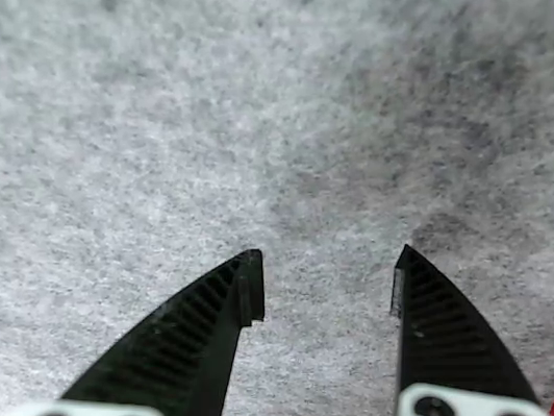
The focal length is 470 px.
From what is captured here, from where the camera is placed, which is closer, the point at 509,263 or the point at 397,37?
the point at 397,37

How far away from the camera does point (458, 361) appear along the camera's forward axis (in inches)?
3.36

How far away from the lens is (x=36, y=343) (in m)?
0.186

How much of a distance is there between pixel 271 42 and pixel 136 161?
0.151ft

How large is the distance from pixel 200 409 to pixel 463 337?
0.164 feet

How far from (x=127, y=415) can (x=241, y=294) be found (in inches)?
1.75

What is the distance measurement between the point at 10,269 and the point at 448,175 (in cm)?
13.5

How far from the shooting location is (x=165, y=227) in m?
0.132

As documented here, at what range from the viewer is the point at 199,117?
0.341ft

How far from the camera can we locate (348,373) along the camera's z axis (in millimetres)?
177

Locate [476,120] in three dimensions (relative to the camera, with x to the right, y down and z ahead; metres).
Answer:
(0.041, -0.018, 0.098)

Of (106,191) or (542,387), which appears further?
(542,387)

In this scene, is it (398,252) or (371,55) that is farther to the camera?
(398,252)

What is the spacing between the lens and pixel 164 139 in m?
0.109

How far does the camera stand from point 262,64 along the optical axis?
0.308ft

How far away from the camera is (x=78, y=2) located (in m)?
0.089

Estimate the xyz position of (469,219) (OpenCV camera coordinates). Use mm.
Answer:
(47, 3, 117)

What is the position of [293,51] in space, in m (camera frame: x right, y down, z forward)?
(0.003, -0.031, 0.092)

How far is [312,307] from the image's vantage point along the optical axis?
15.1 cm

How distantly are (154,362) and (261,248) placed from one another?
0.170 ft

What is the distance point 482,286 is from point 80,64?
11.7 cm

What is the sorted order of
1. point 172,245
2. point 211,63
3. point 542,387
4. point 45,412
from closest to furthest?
point 45,412, point 211,63, point 172,245, point 542,387

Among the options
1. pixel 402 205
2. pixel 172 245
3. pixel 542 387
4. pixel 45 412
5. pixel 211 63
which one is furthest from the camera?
pixel 542 387
